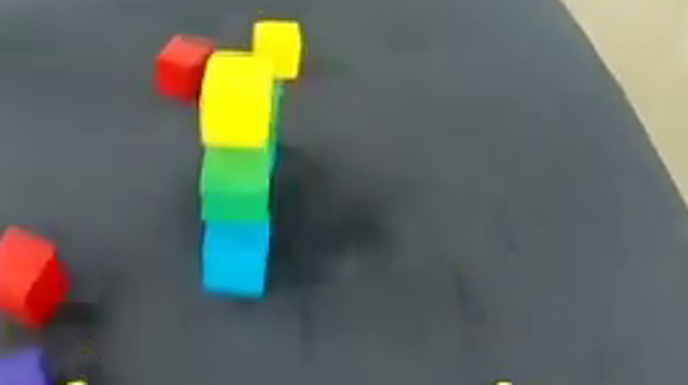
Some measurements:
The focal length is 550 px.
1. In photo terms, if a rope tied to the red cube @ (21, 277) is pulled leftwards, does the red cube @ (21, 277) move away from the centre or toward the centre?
Away from the centre
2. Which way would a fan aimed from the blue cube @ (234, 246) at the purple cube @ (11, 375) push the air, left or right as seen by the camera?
Left
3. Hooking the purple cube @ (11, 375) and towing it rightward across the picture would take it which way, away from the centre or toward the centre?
Toward the centre
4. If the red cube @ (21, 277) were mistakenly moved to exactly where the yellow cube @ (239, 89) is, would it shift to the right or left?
Right
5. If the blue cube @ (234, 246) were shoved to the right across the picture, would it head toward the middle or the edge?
The middle
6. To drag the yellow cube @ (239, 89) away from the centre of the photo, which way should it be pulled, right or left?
Left
